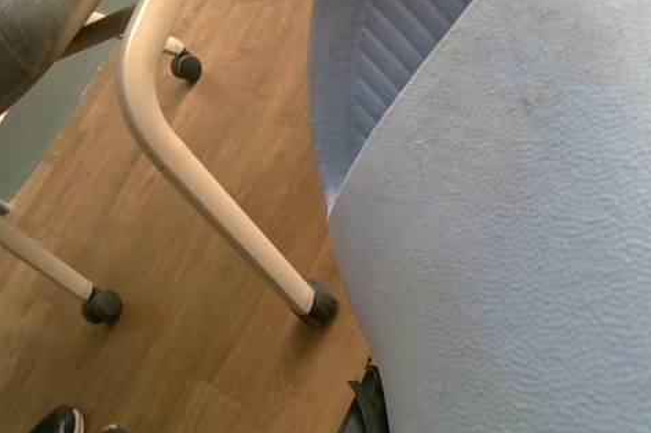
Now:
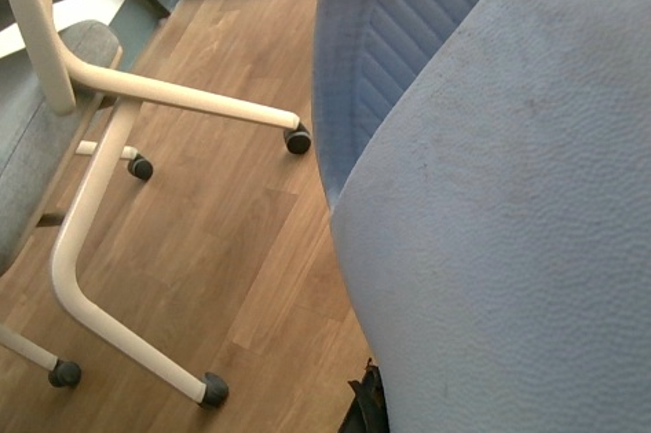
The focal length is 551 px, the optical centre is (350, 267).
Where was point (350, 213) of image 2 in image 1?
moved
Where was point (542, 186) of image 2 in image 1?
moved
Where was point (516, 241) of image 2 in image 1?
moved
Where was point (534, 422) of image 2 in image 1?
moved
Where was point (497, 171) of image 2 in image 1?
moved
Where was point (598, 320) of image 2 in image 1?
moved
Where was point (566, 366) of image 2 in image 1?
moved
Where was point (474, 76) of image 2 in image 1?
moved
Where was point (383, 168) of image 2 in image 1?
moved
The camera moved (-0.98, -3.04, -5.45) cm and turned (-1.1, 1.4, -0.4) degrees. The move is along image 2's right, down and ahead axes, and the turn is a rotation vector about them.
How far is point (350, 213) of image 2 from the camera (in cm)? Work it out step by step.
Same point in image 1: it moved, so can't triangulate
Estimated depth ~ 8.5 cm
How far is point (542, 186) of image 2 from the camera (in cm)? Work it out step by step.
Same point in image 1: it moved, so can't triangulate
Estimated depth ~ 6.3 cm
